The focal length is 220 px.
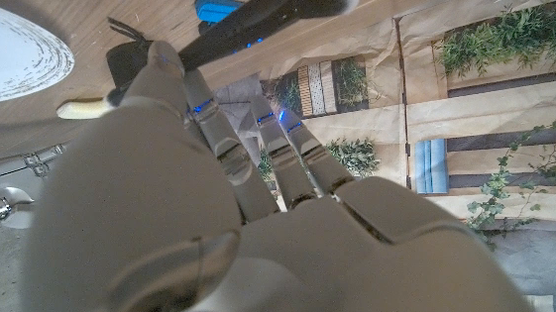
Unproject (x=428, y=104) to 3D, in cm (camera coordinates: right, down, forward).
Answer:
(32.6, -10.3, 50.8)

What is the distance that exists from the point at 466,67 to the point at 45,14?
65.0 centimetres

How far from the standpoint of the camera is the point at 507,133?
484mm

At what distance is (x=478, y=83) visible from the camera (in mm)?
479

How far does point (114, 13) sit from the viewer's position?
190 mm

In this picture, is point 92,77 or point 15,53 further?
point 92,77

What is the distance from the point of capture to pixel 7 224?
0.37m

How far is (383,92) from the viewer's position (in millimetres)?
533

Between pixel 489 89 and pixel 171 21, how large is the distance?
1.930 ft

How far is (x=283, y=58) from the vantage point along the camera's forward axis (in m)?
0.58

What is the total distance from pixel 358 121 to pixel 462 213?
0.987 feet

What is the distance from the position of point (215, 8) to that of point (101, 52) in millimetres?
149

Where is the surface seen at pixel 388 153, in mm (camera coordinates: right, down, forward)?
(263, -7, 556)

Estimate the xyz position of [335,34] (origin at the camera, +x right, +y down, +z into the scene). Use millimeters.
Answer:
(123, -244, 494)

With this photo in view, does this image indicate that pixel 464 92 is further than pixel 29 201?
Yes

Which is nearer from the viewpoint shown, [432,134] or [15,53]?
[15,53]

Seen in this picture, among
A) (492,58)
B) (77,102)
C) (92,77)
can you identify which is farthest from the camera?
(492,58)

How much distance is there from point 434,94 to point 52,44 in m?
0.62

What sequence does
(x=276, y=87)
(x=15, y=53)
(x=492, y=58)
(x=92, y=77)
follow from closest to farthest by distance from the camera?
1. (x=15, y=53)
2. (x=92, y=77)
3. (x=492, y=58)
4. (x=276, y=87)

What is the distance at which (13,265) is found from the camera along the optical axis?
2.139ft

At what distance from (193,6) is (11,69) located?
0.20 metres

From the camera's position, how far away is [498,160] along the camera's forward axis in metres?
0.50

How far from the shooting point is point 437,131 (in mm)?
515
